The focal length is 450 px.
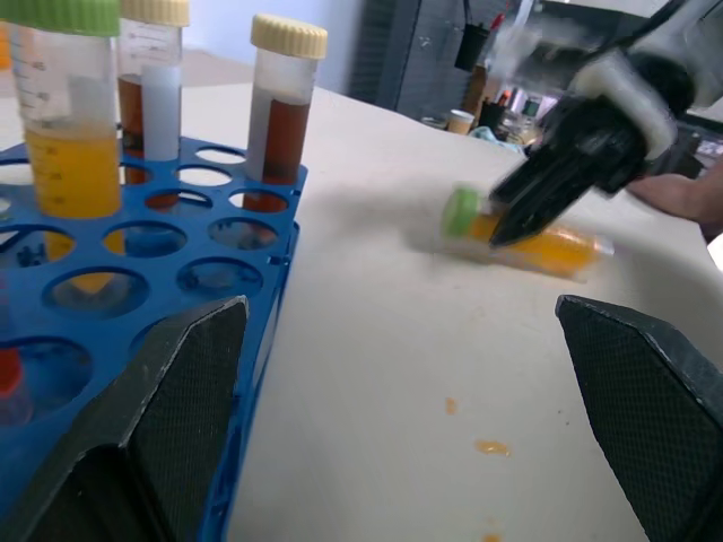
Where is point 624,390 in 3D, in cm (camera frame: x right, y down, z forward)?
(4.5, 2.0, 7.6)

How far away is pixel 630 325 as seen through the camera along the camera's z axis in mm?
75

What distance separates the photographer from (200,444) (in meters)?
0.075

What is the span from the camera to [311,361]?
19.0 cm

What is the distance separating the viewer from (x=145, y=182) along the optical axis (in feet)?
0.726

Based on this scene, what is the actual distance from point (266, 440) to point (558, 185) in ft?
0.711

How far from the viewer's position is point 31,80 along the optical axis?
0.452 feet

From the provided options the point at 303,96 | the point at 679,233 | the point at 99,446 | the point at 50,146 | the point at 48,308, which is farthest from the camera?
the point at 679,233

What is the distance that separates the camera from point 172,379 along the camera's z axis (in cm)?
6.6

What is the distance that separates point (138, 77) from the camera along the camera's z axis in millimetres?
202

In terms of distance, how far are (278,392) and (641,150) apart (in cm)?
23.9

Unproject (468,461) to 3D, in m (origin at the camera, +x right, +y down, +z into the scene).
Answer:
(0.039, 0.068, 0.162)

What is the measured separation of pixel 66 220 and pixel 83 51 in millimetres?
61

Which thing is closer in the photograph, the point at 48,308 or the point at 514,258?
the point at 48,308

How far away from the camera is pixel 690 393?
0.202ft

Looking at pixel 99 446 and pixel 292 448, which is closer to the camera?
pixel 99 446

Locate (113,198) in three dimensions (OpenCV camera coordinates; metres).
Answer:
(-0.097, -0.030, 0.172)

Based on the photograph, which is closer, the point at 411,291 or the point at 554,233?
the point at 411,291

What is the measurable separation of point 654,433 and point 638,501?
0.013m

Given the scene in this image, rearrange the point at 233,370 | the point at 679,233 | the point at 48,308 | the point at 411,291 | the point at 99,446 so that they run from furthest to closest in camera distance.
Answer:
the point at 679,233 → the point at 411,291 → the point at 48,308 → the point at 233,370 → the point at 99,446

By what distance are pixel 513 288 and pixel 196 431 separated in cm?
24.0

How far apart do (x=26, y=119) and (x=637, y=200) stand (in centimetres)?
63.9

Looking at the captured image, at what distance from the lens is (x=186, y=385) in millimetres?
70
